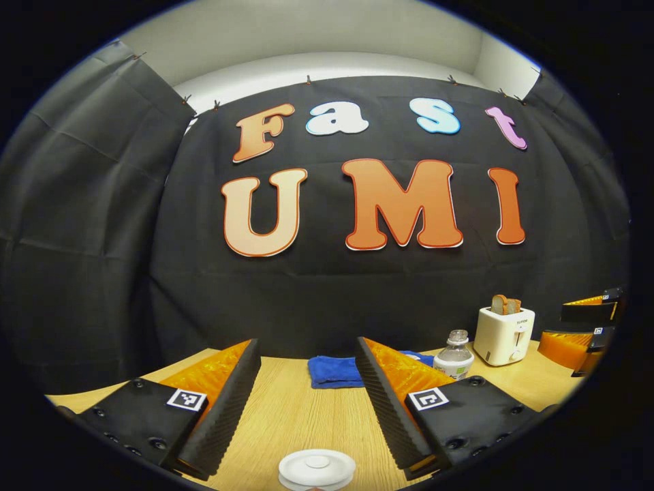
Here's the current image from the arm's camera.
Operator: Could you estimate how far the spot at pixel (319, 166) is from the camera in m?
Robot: 0.646
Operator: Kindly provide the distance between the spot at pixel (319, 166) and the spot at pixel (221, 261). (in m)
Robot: 0.461
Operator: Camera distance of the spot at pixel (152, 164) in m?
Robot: 0.612
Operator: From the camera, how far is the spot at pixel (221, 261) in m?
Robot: 0.631
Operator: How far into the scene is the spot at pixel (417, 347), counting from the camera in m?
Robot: 0.553
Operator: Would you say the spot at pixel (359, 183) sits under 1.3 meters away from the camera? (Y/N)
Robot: Y
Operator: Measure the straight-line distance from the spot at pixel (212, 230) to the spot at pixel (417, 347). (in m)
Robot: 0.781
